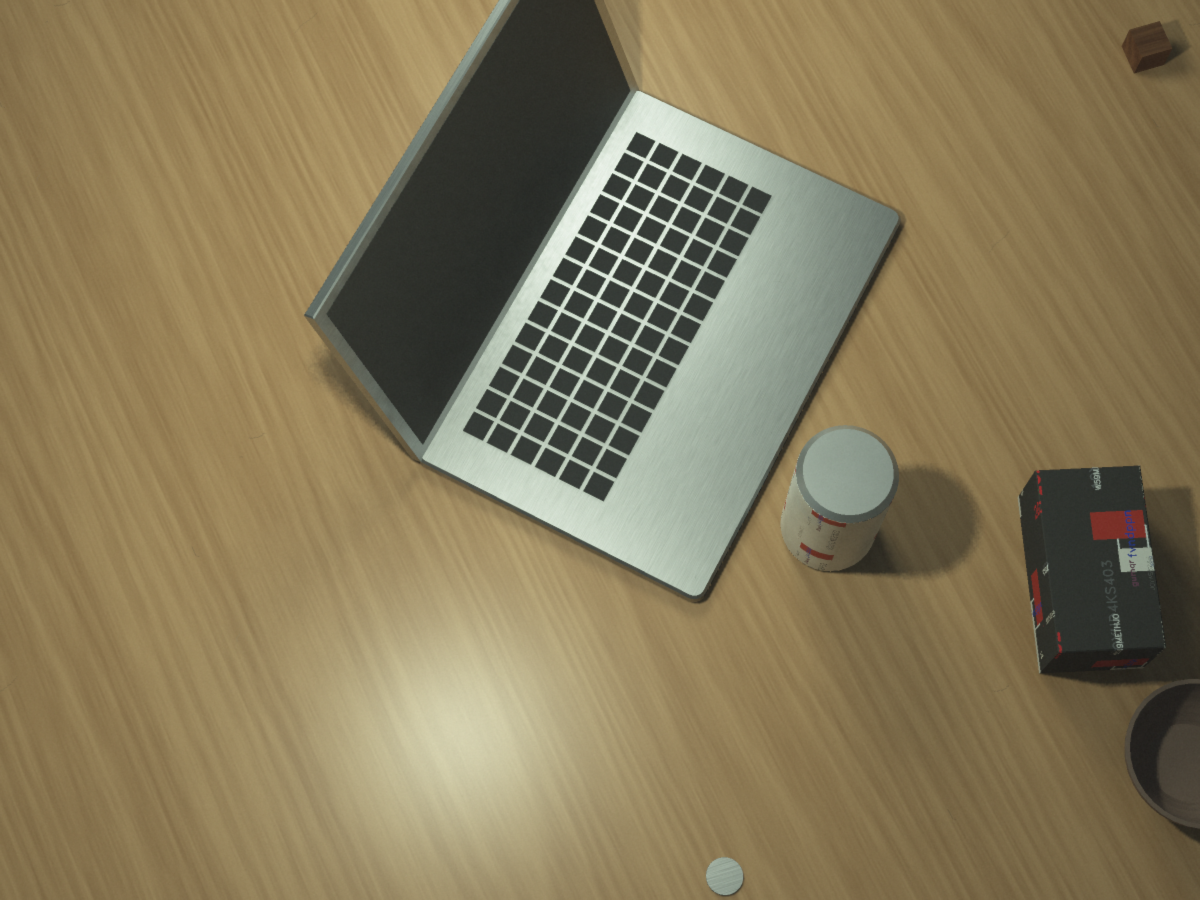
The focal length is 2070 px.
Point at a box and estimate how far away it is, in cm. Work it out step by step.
Position in the image: (1090, 569)
Edge pixels: (1079, 468), (1103, 669)
Size in pixels = sqrt((1103 - 1079)**2 + (669 - 468)**2) = 202 px
Physical size ~ 13.5 cm
Distance from the camera = focal length * physical size / size in pixels = 2070 * 13.5 / 202 = 138.3 cm
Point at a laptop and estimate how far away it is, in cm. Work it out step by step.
Position in the image: (596, 297)
Edge pixels: (480, 494), (709, 123)
Size in pixels = sqrt((709 - 480)**2 + (494 - 123)**2) = 436 px
Physical size ~ 32.9 cm
Distance from the camera = focal length * physical size / size in pixels = 2070 * 32.9 / 436 = 156.2 cm
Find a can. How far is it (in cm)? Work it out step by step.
Position in the image: (838, 497)
Edge pixels: (791, 482), (885, 513)
Size in pixels = sqrt((885 - 791)**2 + (513 - 482)**2) = 99 px
Physical size ~ 6.3 cm
Distance from the camera = focal length * physical size / size in pixels = 2070 * 6.3 / 99 = 131.7 cm
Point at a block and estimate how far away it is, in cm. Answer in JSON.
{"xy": [1146, 47], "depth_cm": 153.2}
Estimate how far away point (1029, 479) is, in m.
1.404
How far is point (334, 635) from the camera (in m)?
1.410
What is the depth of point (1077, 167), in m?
1.527
